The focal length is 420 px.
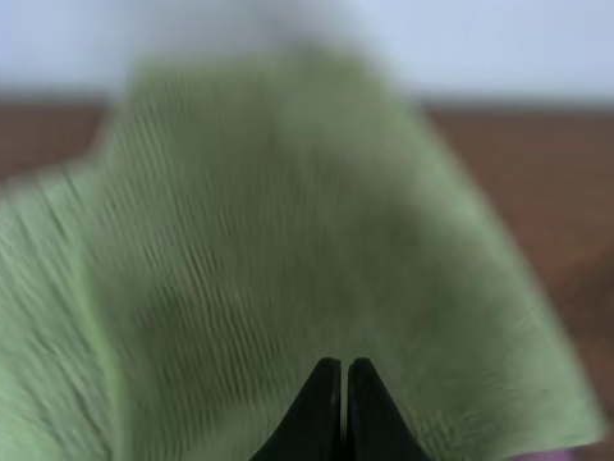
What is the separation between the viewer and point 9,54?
0.662ft

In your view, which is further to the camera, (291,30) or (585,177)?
(291,30)

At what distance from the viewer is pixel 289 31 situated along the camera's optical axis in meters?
0.212

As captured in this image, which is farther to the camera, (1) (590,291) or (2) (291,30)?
(2) (291,30)

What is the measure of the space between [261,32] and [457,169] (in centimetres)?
12.0

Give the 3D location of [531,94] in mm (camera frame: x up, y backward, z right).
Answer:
(69, -200, 114)

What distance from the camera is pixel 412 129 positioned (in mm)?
197

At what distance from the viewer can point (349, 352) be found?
0.500 ft

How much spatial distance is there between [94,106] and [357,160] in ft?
0.395

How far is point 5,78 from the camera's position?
19.6 cm

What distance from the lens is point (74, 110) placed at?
191 mm

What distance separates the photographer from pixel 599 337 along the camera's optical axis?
0.161 meters

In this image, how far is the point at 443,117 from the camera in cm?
19.3

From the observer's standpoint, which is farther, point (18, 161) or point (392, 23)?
point (392, 23)

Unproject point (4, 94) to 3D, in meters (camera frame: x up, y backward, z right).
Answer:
(0.060, -0.192, -0.132)

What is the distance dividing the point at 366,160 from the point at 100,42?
0.135m

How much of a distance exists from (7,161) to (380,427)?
0.187m
